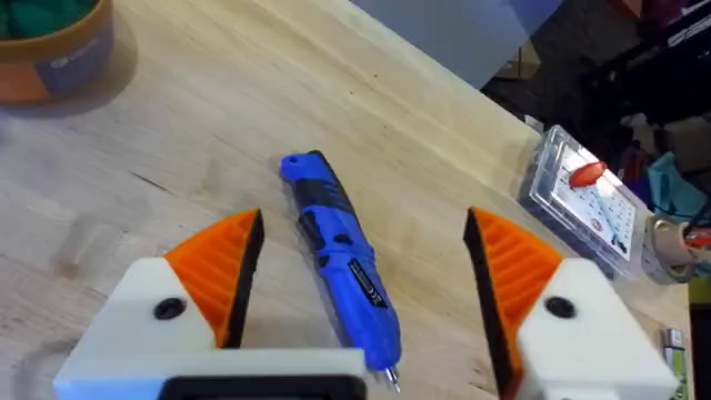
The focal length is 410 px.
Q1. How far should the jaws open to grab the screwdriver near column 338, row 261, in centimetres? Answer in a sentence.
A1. The breadth of the screwdriver near column 338, row 261 is about 5.3 cm.

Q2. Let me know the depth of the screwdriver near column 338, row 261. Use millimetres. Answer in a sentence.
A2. Relative to the camera, the screwdriver near column 338, row 261 sits at a depth of 348 mm.

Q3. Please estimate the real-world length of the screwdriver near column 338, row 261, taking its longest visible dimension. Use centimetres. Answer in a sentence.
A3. The actual length of the screwdriver near column 338, row 261 is close to 20.4 cm.

